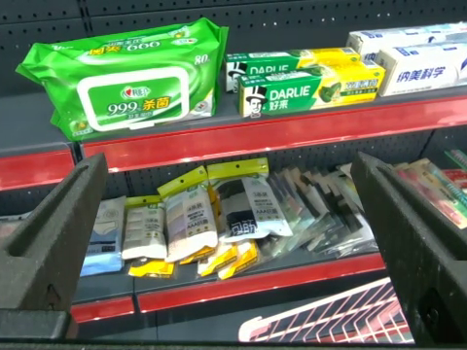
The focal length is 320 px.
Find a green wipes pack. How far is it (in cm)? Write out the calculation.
Position in the image: (126, 83)
Edges: (46, 93), (219, 68)
Span in pixels = sqrt((219 - 46)^2 + (93 - 68)^2) = 175 px
Real span ≈ 18.9 cm
Depth = focal length * real span / span in pixels = 320 * 18.9 / 175 = 34.6 cm
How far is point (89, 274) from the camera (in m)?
0.774
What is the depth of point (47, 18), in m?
0.539
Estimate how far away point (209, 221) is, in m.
0.830
